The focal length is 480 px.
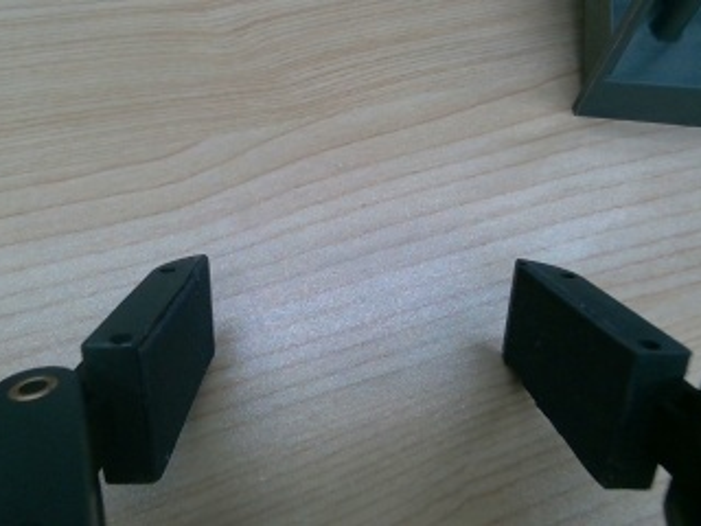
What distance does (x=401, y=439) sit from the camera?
0.104 m

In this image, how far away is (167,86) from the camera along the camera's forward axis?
0.146 metres

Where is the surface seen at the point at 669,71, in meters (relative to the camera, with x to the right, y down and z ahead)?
(0.102, -0.062, 0.160)

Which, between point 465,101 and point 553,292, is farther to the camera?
point 465,101

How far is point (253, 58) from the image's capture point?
6.11 inches

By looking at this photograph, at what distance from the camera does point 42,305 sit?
108 millimetres

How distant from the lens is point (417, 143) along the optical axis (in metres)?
0.145

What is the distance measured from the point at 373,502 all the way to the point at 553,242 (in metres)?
0.082

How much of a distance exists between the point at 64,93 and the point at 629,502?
17.9 cm

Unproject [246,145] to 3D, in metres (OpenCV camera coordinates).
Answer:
(-0.031, -0.035, 0.138)

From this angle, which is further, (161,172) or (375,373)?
(161,172)

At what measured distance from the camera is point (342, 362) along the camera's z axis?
11.0 centimetres

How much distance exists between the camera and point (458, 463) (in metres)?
0.103

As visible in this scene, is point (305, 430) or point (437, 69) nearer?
point (305, 430)

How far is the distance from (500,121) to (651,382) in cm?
10.6

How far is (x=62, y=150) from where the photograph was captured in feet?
0.428

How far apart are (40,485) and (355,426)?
6.8 cm

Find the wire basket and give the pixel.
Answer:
(682,77)
